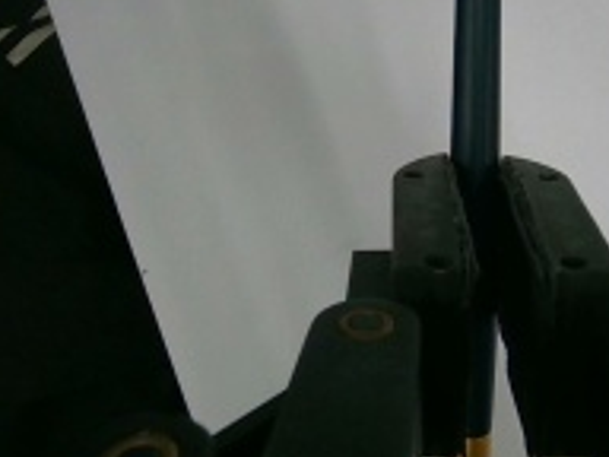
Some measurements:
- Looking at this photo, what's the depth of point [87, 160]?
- It's roughly 30.9 centimetres from the lens.
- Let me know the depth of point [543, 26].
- About 19.8 centimetres.
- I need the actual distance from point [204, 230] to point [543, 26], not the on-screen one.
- ~12.7 centimetres
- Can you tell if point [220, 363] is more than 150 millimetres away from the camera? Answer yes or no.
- yes
